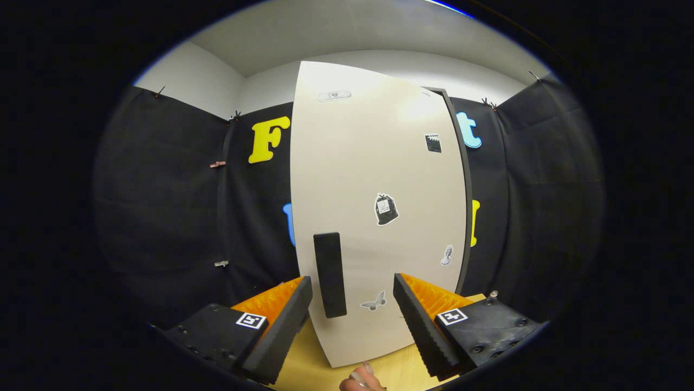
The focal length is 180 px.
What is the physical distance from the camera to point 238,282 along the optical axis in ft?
2.578

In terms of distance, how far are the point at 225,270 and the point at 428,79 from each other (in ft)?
6.211

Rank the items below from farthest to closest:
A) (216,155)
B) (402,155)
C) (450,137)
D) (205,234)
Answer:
(216,155) → (205,234) → (450,137) → (402,155)

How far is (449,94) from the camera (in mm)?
818

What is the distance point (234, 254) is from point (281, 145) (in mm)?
758

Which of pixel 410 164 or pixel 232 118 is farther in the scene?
pixel 232 118

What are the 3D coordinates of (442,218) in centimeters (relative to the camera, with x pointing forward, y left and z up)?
(28.9, -16.3, -3.3)

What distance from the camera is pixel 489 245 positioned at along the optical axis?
2.546 ft

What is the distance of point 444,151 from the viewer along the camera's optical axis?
29.9 cm

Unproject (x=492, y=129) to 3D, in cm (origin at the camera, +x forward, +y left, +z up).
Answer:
(74.2, -87.0, 51.7)

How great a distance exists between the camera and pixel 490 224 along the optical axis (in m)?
0.775

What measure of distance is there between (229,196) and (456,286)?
113.3 cm

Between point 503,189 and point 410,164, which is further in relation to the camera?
point 503,189

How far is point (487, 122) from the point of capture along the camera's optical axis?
0.747m

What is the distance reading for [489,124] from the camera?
74.4 centimetres

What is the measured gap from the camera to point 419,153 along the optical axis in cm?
27.2

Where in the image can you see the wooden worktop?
[398,369]

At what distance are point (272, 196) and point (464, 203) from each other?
858 mm

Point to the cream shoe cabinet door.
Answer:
[379, 179]
